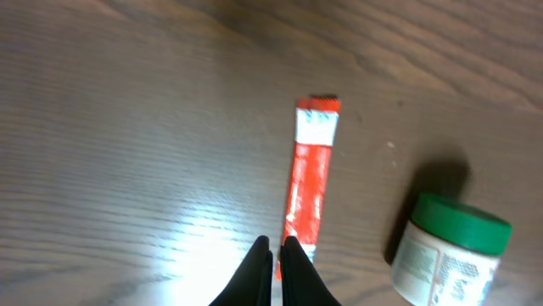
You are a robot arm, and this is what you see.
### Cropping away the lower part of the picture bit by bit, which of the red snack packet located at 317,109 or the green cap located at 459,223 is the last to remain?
the red snack packet

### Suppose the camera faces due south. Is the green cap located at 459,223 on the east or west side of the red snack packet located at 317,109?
west

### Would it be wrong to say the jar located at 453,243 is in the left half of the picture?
yes

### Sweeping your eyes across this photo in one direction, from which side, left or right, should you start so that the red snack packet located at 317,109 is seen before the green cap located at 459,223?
left

